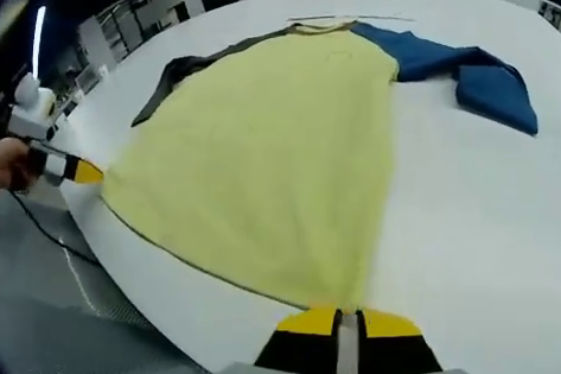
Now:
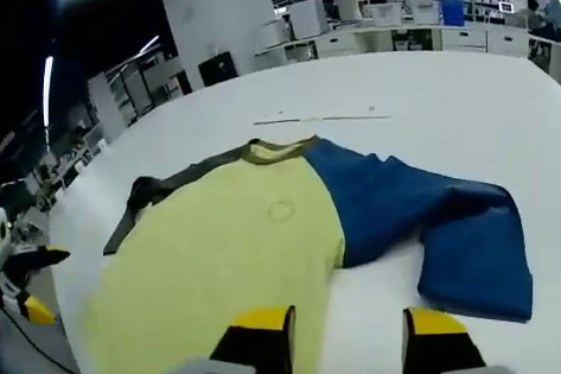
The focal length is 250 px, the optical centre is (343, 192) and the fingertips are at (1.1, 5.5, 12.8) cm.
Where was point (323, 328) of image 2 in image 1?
[390, 114]
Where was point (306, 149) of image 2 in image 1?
[350, 27]
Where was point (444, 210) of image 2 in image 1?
[469, 59]
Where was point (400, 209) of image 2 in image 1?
[437, 55]
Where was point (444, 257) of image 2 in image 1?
[472, 84]
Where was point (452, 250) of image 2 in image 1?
[477, 81]
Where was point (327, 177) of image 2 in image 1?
[374, 39]
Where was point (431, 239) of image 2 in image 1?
[462, 72]
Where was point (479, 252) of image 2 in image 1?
[497, 87]
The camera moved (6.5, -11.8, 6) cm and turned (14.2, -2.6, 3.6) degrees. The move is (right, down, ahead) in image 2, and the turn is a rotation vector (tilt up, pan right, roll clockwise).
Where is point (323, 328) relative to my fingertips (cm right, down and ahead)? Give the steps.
In image 1: (390, 114)
Lens distortion: too large to triangulate
Estimated depth: about 16.5 cm
Right of the camera: about -1.5 cm
Down from the camera: about 10.0 cm
Offset = (right, down, depth) - fingertips = (-1.5, 10.0, 16.5) - (1.1, 5.5, 12.8) = (-2.6, 4.5, 3.7) cm
Would closing now pinch that exact spot? no
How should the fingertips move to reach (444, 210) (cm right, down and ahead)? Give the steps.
In image 1: (469, 59)
Lens distortion: too large to triangulate
Estimated depth: about 20.3 cm
Right of the camera: about 8.7 cm
Down from the camera: about 1.6 cm
Offset = (right, down, depth) - fingertips = (8.7, 1.6, 20.3) - (1.1, 5.5, 12.8) = (7.6, -3.9, 7.5) cm
Would closing now pinch that exact spot? no
